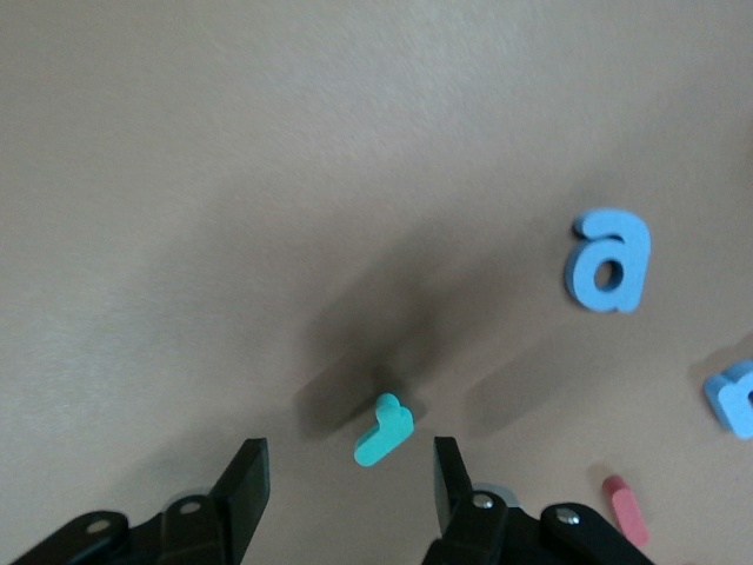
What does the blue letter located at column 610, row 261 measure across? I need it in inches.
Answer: 1.0 inches
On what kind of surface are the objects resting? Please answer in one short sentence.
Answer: The objects rest on a plain, greyish-beige surface.
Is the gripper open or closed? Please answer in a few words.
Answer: The gripper is open.
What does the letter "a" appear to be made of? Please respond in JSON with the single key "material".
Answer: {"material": "foam or plastic"}
